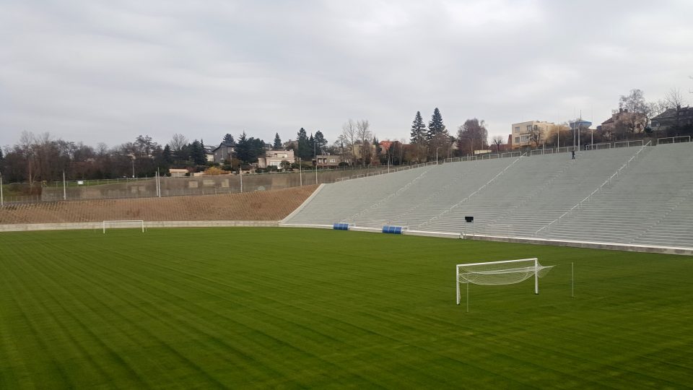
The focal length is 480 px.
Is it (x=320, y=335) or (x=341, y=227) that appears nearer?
(x=320, y=335)

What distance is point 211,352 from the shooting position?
31.6 ft

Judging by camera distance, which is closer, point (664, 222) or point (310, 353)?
point (310, 353)

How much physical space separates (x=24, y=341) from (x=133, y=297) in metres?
4.61

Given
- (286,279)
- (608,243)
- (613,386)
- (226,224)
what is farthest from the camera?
(226,224)

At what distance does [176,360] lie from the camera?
919 cm

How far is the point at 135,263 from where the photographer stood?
22.9 metres

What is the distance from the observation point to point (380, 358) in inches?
362

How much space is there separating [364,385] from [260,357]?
2.41 metres

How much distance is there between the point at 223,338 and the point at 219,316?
2079 millimetres

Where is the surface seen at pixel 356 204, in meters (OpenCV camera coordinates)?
(1.13, 1.13, 55.97)

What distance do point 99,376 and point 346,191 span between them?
55347 millimetres

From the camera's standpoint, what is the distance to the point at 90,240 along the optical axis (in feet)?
117

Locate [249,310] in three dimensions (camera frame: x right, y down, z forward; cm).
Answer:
(-268, 317, 1330)

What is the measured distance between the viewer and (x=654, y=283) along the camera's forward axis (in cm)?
1658

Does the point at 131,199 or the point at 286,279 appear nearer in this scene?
the point at 286,279

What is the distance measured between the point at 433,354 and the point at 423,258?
14970mm

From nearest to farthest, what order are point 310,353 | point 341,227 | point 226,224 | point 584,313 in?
point 310,353 < point 584,313 < point 341,227 < point 226,224

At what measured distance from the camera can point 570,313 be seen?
12.7 metres

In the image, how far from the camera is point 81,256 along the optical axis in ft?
84.7

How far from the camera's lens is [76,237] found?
3809 cm

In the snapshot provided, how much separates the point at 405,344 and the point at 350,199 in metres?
48.9

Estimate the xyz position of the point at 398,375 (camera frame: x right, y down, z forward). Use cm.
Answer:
(90, 310, 832)
